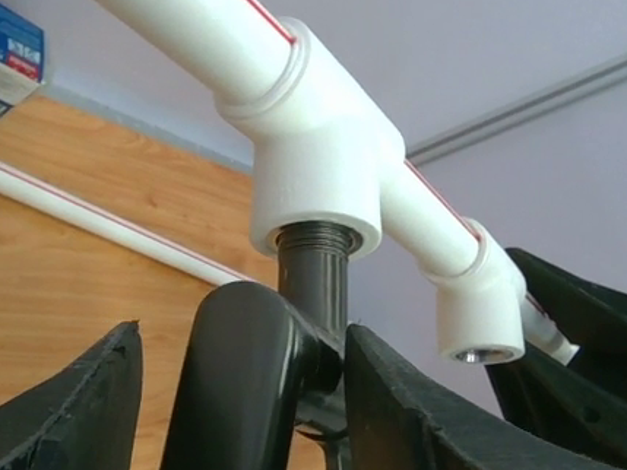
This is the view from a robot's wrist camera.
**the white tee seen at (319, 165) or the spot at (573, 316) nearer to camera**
white tee seen at (319, 165)

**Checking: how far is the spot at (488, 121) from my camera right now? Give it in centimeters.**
101.2

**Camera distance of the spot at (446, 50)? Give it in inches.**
31.7

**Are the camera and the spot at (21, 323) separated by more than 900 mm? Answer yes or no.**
No.

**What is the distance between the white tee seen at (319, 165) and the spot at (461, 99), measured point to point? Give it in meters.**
0.814

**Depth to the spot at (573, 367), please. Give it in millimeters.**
363

